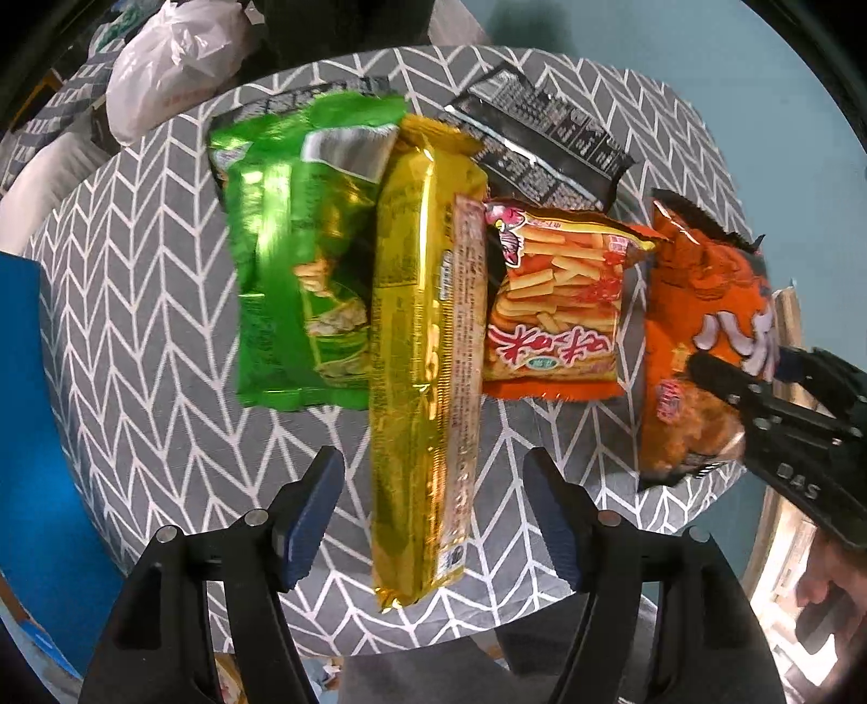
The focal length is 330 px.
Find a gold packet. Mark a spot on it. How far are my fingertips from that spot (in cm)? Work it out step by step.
Where the fingertips would meet: pixel (430, 451), depth: about 13.1 cm
Gold packet: pixel (432, 277), depth: about 10.3 cm
Ahead = object depth - fingertip depth = 10.3 - 13.1 = -2.8 cm
Right of the fingertips: about 0.0 cm
Down from the fingertips: about -6.3 cm
Straight-line distance = sqrt(ahead^2 + right^2 + down^2) = sqrt((-2.8)^2 + 0.0^2 + (-6.3)^2) = 6.9 cm
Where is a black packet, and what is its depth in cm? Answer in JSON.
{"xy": [549, 155], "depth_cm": 12.4}
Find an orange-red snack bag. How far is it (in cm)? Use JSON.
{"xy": [555, 311], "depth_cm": 12.3}
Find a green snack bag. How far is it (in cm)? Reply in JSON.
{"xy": [305, 172], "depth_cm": 9.0}
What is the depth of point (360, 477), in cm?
15.2
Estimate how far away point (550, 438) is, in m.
0.163
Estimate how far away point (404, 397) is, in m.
0.109
